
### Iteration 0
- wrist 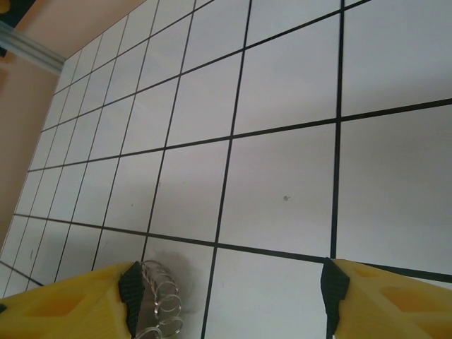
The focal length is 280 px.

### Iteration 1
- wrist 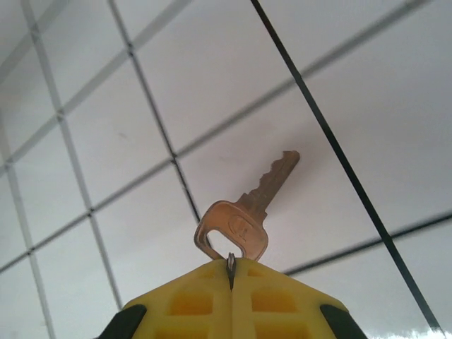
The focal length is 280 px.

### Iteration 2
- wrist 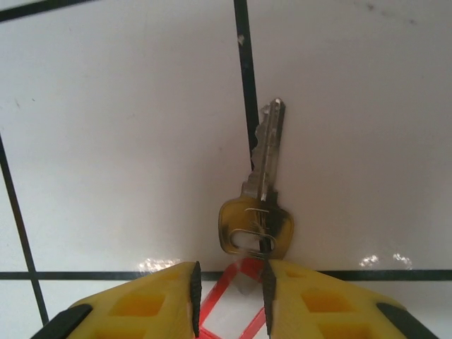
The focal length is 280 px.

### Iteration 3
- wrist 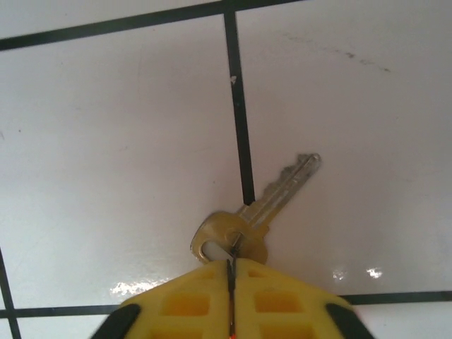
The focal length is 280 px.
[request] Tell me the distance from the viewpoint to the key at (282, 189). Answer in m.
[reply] 0.092m
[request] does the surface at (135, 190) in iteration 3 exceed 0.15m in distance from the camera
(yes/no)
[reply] No
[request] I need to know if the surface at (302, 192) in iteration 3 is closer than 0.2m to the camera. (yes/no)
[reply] Yes
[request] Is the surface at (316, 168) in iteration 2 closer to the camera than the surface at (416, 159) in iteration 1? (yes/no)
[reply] Yes
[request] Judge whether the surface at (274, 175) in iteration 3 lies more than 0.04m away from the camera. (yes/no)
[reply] Yes
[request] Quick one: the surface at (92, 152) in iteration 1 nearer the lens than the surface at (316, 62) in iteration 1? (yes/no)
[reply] No
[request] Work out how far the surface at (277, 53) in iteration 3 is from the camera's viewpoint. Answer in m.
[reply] 0.086m
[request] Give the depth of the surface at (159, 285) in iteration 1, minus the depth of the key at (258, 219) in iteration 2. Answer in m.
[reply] 0.113m
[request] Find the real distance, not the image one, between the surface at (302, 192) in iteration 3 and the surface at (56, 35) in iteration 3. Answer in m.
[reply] 0.097m
